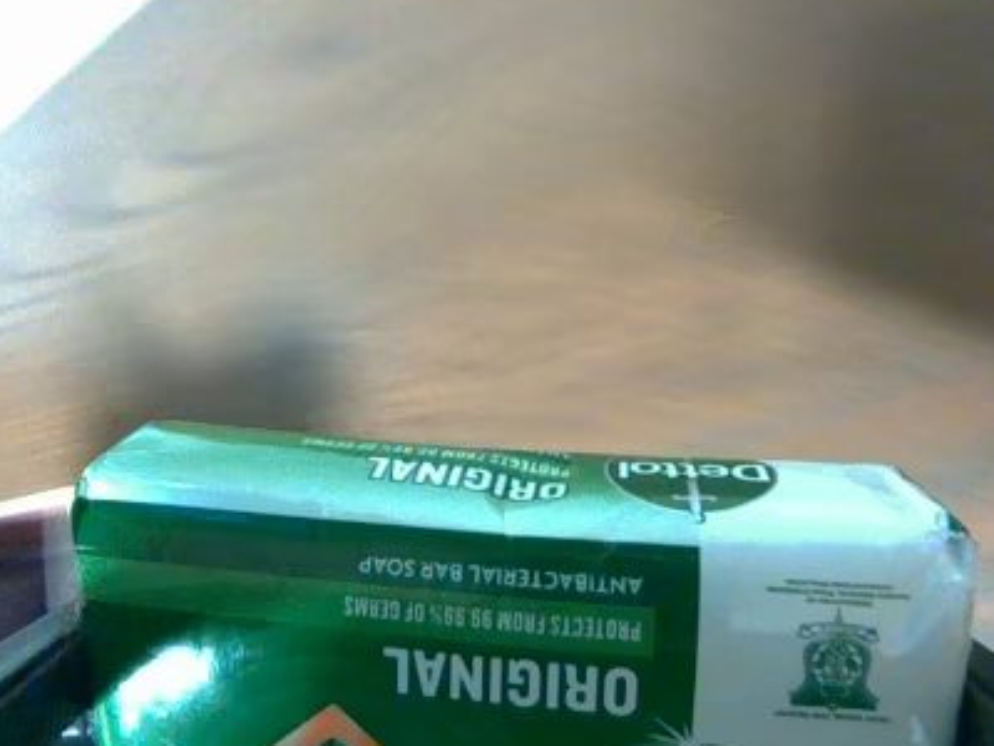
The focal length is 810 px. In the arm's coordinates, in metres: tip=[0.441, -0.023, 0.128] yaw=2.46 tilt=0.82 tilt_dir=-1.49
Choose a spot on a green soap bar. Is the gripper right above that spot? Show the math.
Green soap bar: pixel (530, 622)
Where the gripper would land: (495, 665)
Offset right in the image ≈ 0.017 m
Offset up in the image ≈ 0.010 m
Image right, in the arm's axes = (cos(yaw), sin(yaw)) = (cos(2.46), sin(2.46)) = (-0.777, 0.630)
Image up, in the arm's axes = (-sin(yaw), cos(yaw)) = (-0.630, -0.777)
Move = offset right × image right + offset up × image up = 0.017 × (-0.777, 0.630) + 0.010 × (-0.630, -0.777) = (-0.020, 0.003) m
Goal = tip + move = (0.441, -0.023) + (-0.020, 0.003) = (0.421, -0.020) m
Length of the move = √((-0.020)² + 0.003²) = 0.02022 m
Lined up (within 0.02 m)? 0.02022 ≥ 0.02, so no
